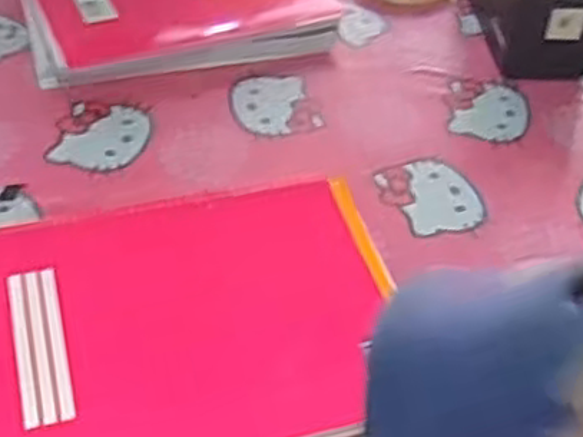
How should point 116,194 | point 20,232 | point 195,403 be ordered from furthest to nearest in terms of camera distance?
point 116,194, point 20,232, point 195,403

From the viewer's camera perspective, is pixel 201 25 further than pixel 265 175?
Yes

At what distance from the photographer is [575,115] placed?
2.591 feet

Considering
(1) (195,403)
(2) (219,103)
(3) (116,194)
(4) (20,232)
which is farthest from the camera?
(2) (219,103)

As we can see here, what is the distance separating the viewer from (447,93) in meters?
0.800

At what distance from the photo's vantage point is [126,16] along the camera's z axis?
81.8cm

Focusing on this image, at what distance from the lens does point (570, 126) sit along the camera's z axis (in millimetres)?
779

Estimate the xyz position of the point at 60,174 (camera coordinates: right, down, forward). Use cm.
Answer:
(-17.1, -3.3, 69.5)

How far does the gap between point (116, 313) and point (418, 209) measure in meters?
0.240

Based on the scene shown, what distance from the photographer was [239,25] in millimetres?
834

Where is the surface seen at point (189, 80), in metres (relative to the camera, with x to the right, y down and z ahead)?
(-0.086, -0.117, 0.786)

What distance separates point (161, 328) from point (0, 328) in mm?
93

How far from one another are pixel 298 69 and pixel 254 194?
0.197m

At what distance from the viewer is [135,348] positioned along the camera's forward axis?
560 mm

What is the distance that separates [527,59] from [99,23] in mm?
375

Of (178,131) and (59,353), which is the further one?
(178,131)

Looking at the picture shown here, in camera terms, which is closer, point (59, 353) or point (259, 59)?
point (59, 353)

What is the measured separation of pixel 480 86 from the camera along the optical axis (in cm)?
80.6

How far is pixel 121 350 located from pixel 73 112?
10.10 inches

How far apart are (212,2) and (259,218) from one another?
0.298 metres

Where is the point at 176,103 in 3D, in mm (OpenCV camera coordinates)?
(-94, -94, 760)

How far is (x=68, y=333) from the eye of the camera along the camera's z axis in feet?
1.839

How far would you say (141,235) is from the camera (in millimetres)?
616
